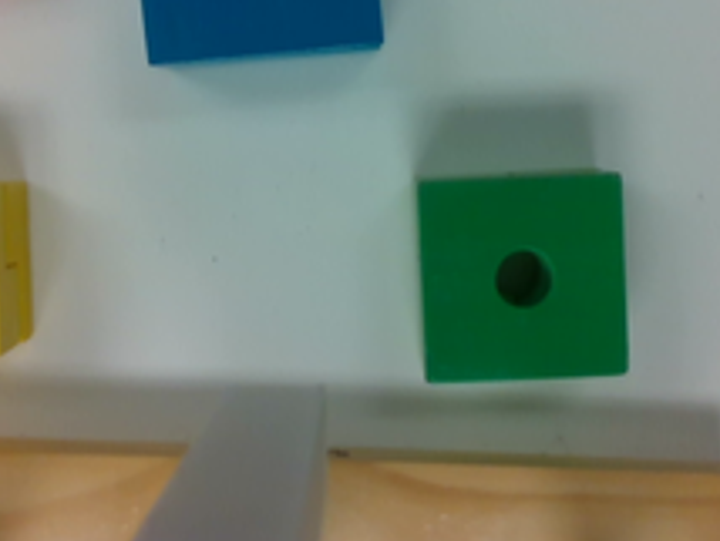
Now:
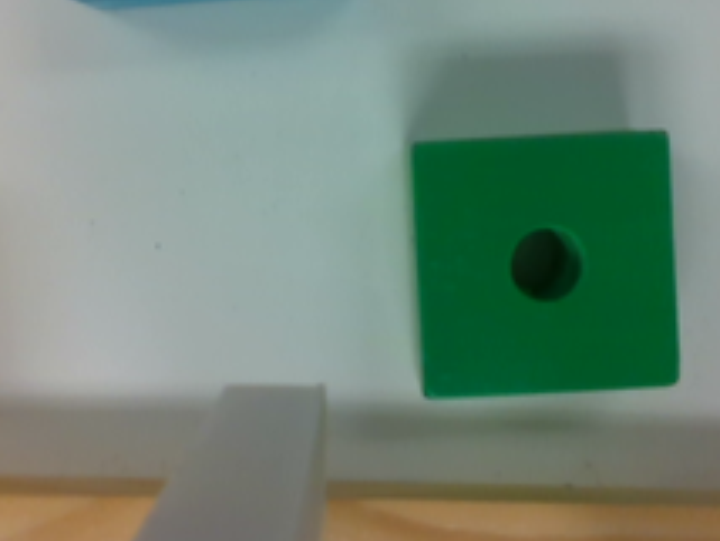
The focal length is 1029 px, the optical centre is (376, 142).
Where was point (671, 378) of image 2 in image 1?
[621, 369]
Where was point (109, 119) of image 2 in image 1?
[176, 156]
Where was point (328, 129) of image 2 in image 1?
[351, 165]
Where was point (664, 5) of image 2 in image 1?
[625, 67]
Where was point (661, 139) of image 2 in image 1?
[615, 181]
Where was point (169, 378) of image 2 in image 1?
[224, 364]
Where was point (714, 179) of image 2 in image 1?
[665, 208]
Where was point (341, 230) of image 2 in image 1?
[362, 247]
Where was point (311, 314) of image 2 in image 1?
[337, 314]
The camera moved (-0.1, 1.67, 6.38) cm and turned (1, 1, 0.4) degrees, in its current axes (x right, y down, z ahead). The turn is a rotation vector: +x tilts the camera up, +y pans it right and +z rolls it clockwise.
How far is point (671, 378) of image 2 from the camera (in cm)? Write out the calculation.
In image 1: (621, 369)
Lens distortion: small
Corrected for the turn = (621, 369) rotated by (-1, -1, -0.4) degrees = (605, 385)
Shift in x = 605 − 671 = -66 px
Pixels from centre = 605 − 376 = 229 px
Depth = (focal length × move right − pixels from centre × move ahead) / shift = (1029 × (-0.1) − 229 × 6.38) / (-66) = (-102.9 − 1461.02) / (-66) = -1563.92 / (-66) = 23.7 cm
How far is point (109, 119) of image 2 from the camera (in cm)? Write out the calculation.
In image 1: (176, 156)
Lens distortion: small
Corrected for the turn = (176, 156) rotated by (-1, -1, -0.4) degrees = (157, 176)
Shift in y = 176 − 119 = 57 px
Pixels from centre = 176 − 142 = 34 px
Depth = (focal length × move down − pixels from centre × move ahead) / shift = (1029 × 1.67 − 34 × 6.38) / 57 = (1718.43 − 216.92) / 57 = 1501.51 / 57 = 26.3 cm
